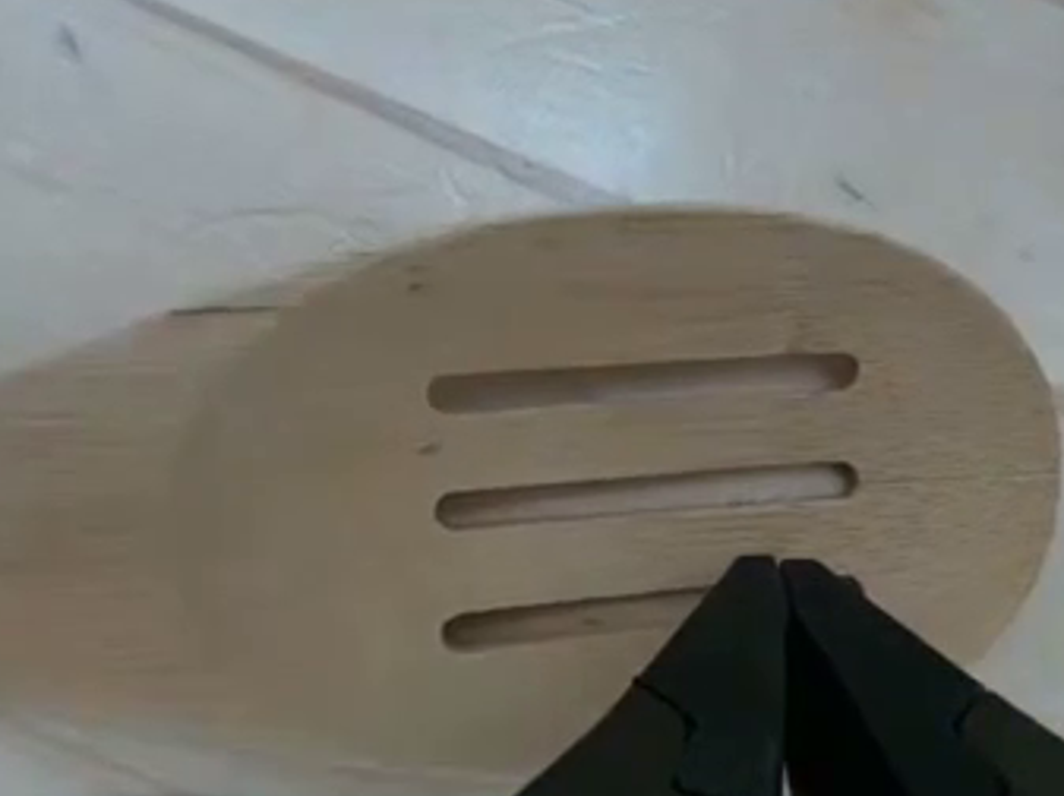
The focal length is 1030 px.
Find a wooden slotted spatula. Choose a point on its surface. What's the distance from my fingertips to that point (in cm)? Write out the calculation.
Where the fingertips would meet: at (783, 599), depth ≈ 10.9 cm
Wooden slotted spatula: at (342, 516), depth ≈ 10.7 cm
Forward = object depth - fingertip depth = 10.7 - 10.9 = -0.2 cm
Right of the fingertips ≈ -4.6 cm
Down from the fingertips ≈ -0.9 cm
Distance = √(forward² + right² + down²) = √((-0.2)² + (-4.6)² + (-0.9)²) = 4.7 cm
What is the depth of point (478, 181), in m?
0.112
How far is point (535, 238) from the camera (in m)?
0.109
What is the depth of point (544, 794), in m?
0.060
